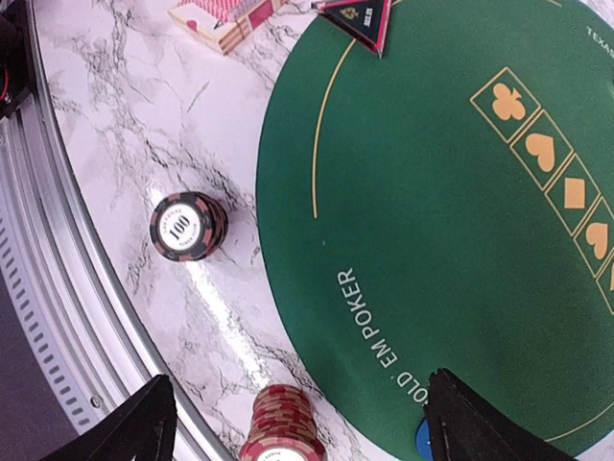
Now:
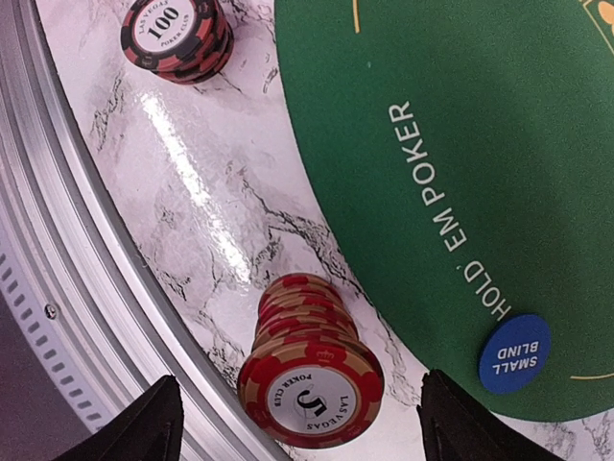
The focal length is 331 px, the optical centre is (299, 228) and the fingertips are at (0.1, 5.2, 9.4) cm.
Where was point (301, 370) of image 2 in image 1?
[274, 450]
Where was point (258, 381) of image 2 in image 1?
[251, 455]
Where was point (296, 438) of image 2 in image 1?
out of view
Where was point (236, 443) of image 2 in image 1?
out of view
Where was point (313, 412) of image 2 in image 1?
out of view
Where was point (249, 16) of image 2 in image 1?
[238, 203]
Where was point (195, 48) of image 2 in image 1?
[202, 250]
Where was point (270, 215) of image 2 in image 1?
[258, 347]
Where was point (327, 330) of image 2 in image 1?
[292, 426]
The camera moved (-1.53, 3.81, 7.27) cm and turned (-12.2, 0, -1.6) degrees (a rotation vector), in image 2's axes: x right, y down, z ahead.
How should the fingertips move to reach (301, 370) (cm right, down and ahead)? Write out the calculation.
Same point in image 1: (274, 450)
Lens distortion: too large to triangulate
Depth ≈ 8.4 cm
Right of the camera ≈ 0.1 cm
Down from the camera ≈ 3.9 cm
From the fingertips = (right, down, depth) - fingertips = (0.1, 3.9, 8.4) - (0.1, 5.2, 9.4) = (0.0, -1.3, -1.0) cm
Is that point where the fingertips would close? maybe
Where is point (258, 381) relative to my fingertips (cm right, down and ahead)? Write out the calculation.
Same point in image 1: (251, 455)
Lens distortion: too large to triangulate
Depth ≈ 8.7 cm
Right of the camera ≈ -1.2 cm
Down from the camera ≈ 4.3 cm
From the fingertips = (right, down, depth) - fingertips = (-1.2, 4.3, 8.7) - (0.1, 5.2, 9.4) = (-1.3, -0.9, -0.7) cm
Is that point where the fingertips would close? maybe
